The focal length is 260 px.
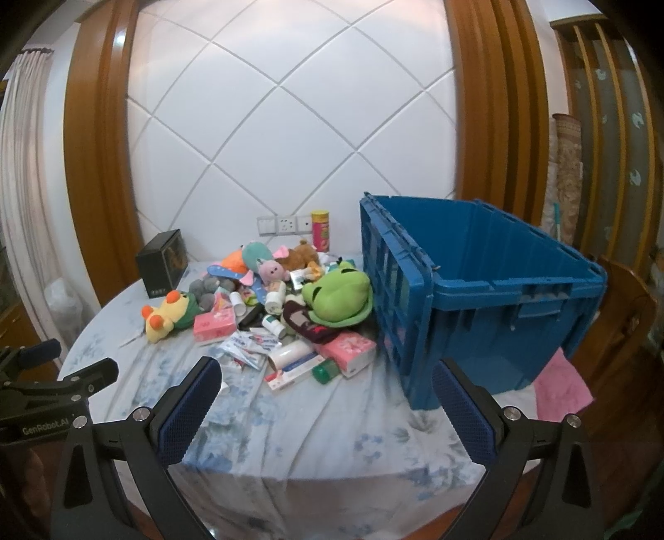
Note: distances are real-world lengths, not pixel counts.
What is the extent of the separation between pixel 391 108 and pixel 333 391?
3.324 ft

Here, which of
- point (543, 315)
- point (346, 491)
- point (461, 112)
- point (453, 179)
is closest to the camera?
point (543, 315)

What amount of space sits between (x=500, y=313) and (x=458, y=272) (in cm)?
62.0

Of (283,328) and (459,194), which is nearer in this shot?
(283,328)

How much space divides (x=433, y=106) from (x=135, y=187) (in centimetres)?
139.7

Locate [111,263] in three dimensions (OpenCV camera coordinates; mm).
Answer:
(-1068, -100, 935)

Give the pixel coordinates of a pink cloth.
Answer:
(560, 382)

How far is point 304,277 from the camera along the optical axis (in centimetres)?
78.9

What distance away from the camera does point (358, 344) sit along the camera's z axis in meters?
0.514

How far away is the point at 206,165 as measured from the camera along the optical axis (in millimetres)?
912

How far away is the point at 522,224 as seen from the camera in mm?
500

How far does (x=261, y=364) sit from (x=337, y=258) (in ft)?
2.076

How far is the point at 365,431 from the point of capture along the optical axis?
396 mm

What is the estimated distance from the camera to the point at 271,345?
1.869 ft

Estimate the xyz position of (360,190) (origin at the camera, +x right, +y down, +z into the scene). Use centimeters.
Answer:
(13.8, -38.1, 100.0)

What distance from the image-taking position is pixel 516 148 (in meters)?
0.749

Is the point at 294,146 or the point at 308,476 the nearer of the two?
the point at 308,476

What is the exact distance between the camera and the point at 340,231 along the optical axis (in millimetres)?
1078
